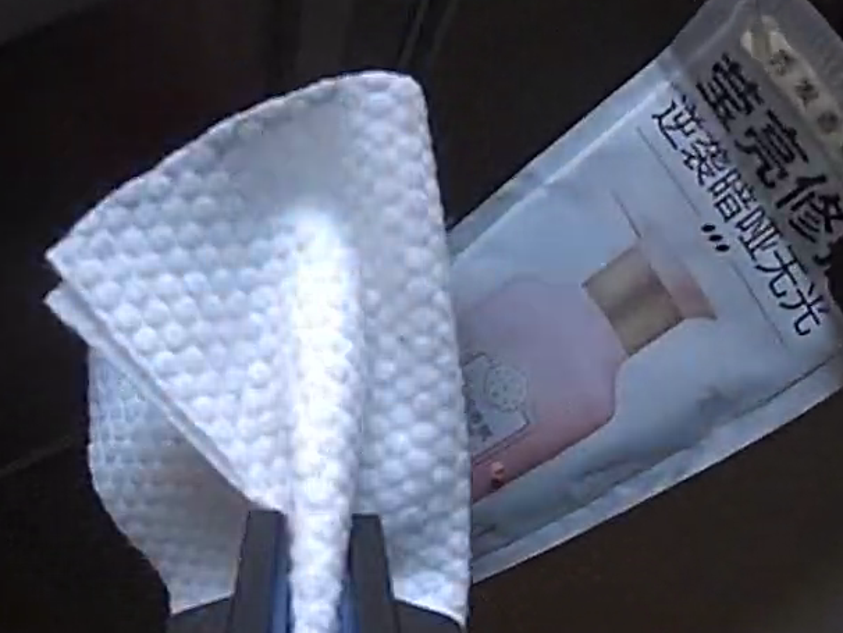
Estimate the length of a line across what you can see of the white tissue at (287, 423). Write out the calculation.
True span ≈ 5.5 cm
Endpoints: (89, 454), (461, 396)
Span in pixels = √((461 − 89)² + (454 − 396)²) = 376 px
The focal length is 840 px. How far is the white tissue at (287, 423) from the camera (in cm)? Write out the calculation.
Distance = focal length × true span ÷ span in pixels = 840 × 5.5 ÷ 376 = 12.3 cm
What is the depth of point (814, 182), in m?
0.106
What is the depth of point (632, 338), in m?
0.130
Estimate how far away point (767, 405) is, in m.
0.122
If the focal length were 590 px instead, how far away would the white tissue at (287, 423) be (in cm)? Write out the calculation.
Distance = focal length × true span ÷ span in pixels = 590 × 5.5 ÷ 376 = 8.6 cm
